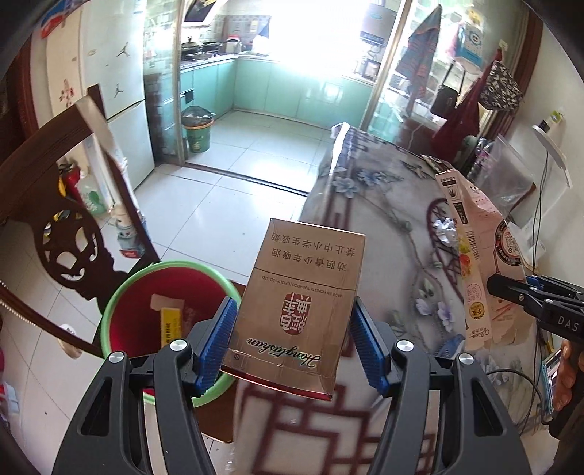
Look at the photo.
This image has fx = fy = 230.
Out of pixel [381, 151] and pixel [244, 180], closest to the camera is pixel [381, 151].
Comparing how far pixel [290, 397] and pixel [137, 180] are from the camera, the farther is pixel [137, 180].
From pixel [299, 83] to pixel [137, 180] it is 77 inches.
From the viewpoint of this photo, pixel [404, 248] is 14 inches away.
Seen from the camera, pixel [299, 83] lies at a depth of 81 inches.
The depth of pixel [343, 126] is 26 inches.
